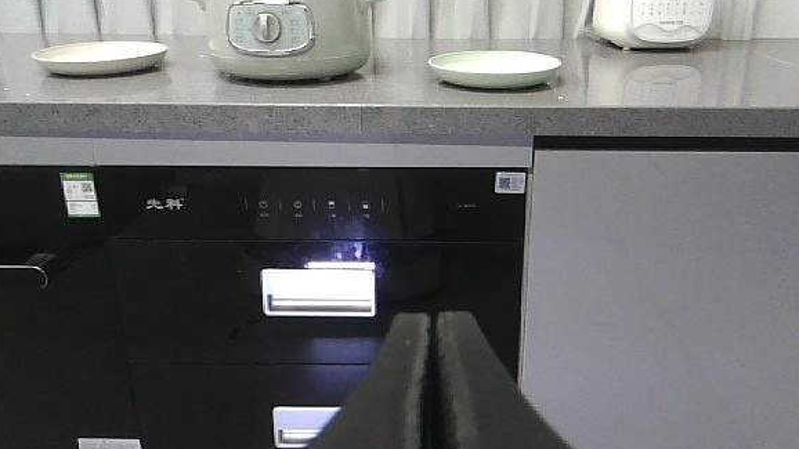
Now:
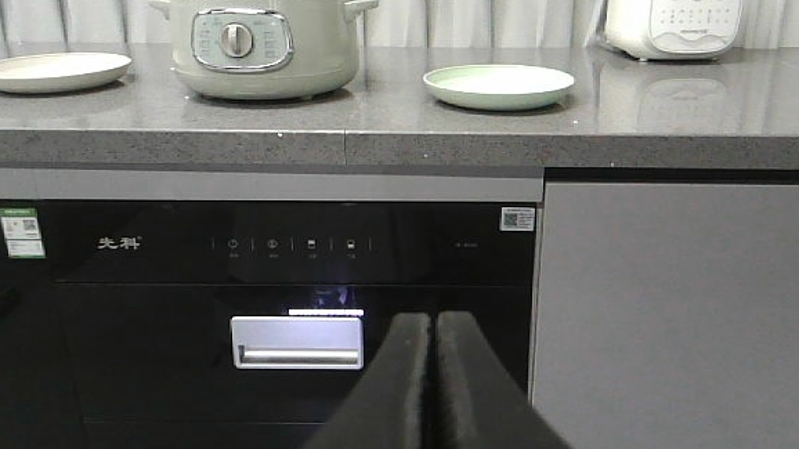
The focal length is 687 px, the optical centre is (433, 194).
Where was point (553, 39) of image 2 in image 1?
[546, 31]
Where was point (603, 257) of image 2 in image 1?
[584, 216]
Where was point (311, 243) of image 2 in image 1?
[331, 204]
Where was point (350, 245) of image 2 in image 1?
[365, 206]
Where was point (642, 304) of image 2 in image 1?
[619, 257]
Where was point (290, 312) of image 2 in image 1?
[311, 265]
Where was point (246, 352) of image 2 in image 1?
[274, 302]
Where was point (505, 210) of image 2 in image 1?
[499, 175]
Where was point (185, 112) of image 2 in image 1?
[220, 91]
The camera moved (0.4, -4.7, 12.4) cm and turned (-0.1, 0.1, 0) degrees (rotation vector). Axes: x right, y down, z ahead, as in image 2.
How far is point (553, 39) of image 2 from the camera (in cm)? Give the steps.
In image 1: (546, 31)
Lens distortion: small
Without the rotation = (546, 31) rotated by (0.1, -0.1, 0) degrees = (545, 30)
Shift in y = 30 - 39 = -9 px, too small to triangulate
Depth by eye: about 135.6 cm
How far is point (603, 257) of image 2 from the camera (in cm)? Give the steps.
In image 1: (584, 216)
Lens distortion: small
Without the rotation = (584, 216) rotated by (0.1, -0.1, 0) degrees = (583, 215)
Shift in y = 215 - 257 = -42 px
Pixels from centre = 215 - 194 = 21 px
Depth = (focal length * move down - pixels from centre * move ahead) / shift = (687 * (-4.7) - 21 * 12.4) / (-42) = (-3228.9 - 260.4) / (-42) = -3489.3 / (-42) = 83.1 cm
